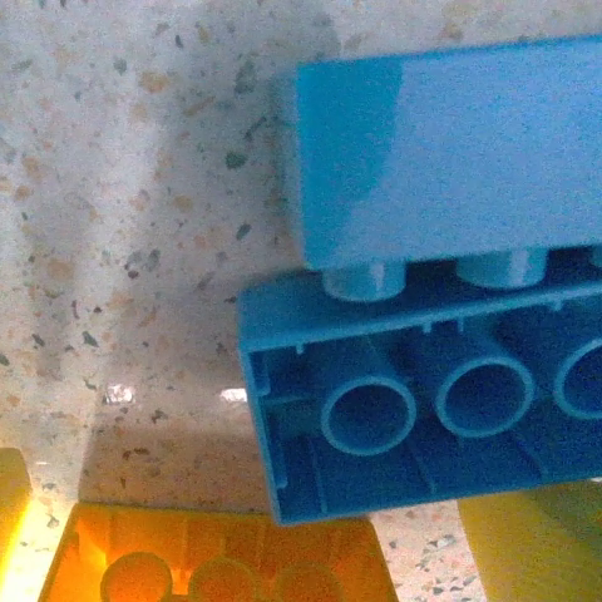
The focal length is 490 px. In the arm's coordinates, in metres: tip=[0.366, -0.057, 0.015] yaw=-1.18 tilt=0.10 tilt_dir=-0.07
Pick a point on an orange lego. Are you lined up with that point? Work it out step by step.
Orange lego: pixel (223, 563)
Going straight down, the gripper lands at: (241, 461)
Error right in the image ≈ -0.003 m
Error up in the image ≈ -0.014 m
Image right, in the arm's axes = (cos(yaw), sin(yaw)) = (cos(-1.18), sin(-1.18)) = (0.381, -0.925)
Image up, in the arm's axes = (-sin(yaw), cos(yaw)) = (0.925, 0.381)
Move = error right × image right + error up × image up = -0.003 × (0.381, -0.925) + (-0.014) × (0.925, 0.381) = (-0.014, -0.003) m
Target = tip + move = (0.366, -0.057) + (-0.014, -0.003) = (0.352, -0.060) m
Distance to move = √((-0.014)² + (-0.003)²) = 0.014 m
Lined up (within 0.02 m)? 0.014 < 0.02, so yes
